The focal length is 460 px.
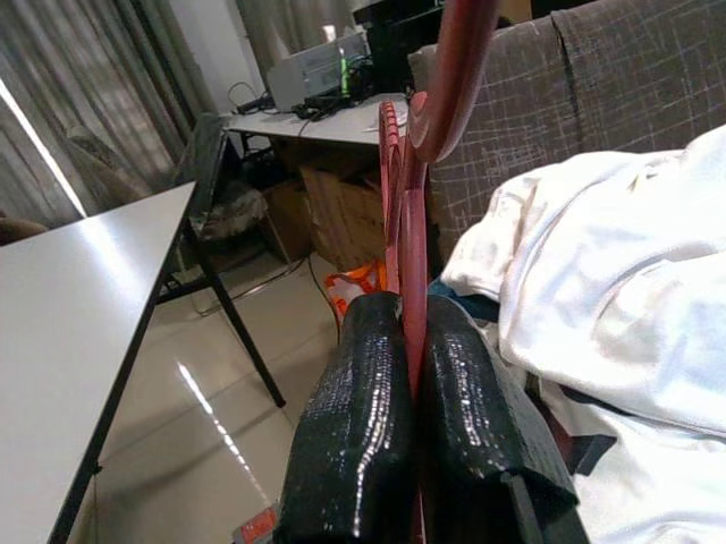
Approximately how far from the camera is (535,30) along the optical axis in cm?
55.7

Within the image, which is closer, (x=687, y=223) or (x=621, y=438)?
(x=621, y=438)

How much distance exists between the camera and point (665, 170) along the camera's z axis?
0.321 meters

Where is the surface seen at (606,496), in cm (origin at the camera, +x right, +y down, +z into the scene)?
(10.7, 9.9, 20.0)

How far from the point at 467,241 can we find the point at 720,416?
179 mm

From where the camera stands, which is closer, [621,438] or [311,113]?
[621,438]

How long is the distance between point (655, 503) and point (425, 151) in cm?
19.8

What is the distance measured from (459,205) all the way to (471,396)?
1.787ft

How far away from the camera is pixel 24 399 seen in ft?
1.517

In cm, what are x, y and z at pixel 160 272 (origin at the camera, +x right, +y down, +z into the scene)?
(-30.3, 0.1, 68.5)

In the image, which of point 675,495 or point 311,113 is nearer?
point 675,495

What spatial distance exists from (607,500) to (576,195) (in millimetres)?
183

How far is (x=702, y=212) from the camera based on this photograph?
0.281m

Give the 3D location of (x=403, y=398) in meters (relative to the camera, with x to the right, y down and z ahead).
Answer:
(0.006, 0.018, 0.064)

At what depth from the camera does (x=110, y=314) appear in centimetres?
59.1

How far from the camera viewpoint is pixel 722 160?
1.024 ft

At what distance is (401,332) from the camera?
0.250 ft

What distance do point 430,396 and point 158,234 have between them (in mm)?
865

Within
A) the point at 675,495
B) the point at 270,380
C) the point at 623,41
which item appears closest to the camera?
the point at 675,495

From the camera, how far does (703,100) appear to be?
0.534 meters

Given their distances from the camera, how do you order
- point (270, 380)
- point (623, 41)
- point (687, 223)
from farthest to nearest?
point (270, 380) → point (623, 41) → point (687, 223)

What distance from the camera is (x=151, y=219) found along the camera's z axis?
0.918 meters
